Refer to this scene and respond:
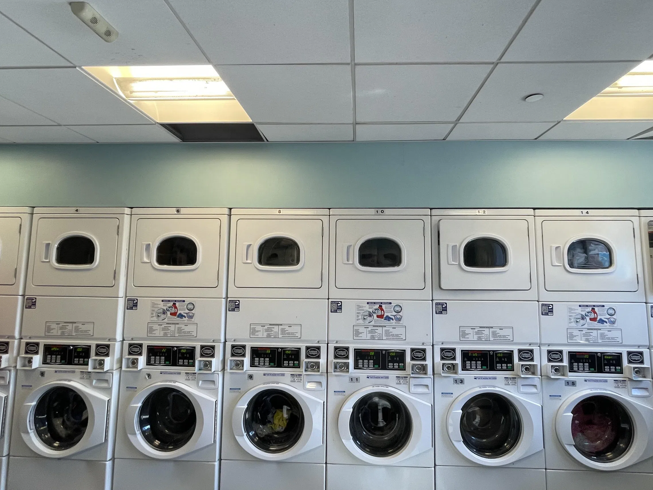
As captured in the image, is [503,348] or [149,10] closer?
[149,10]

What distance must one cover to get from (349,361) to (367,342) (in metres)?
0.18

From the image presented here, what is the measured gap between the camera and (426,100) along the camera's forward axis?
227cm

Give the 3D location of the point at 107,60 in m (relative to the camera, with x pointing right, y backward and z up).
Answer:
(-1.04, -1.95, 0.88)

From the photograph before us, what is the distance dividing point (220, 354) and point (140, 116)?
1716mm

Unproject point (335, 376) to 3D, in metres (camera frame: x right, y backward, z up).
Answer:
(0.07, -2.89, -0.94)

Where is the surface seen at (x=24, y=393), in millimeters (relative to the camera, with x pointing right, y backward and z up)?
(-2195, -3088, -1076)

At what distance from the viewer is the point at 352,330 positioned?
9.58ft

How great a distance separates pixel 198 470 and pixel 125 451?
1.82ft

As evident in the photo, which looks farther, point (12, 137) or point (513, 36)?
point (12, 137)

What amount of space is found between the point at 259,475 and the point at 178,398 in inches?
32.8

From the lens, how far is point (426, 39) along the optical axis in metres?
1.67

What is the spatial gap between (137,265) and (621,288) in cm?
355

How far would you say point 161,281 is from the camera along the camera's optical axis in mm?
3068

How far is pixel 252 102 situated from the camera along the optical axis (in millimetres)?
2371

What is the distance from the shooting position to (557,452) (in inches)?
107

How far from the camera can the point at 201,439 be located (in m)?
2.88

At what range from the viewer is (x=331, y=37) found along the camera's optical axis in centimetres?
168

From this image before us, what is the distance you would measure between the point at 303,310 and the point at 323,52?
70.4 inches

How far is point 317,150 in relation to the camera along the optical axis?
10.2 feet
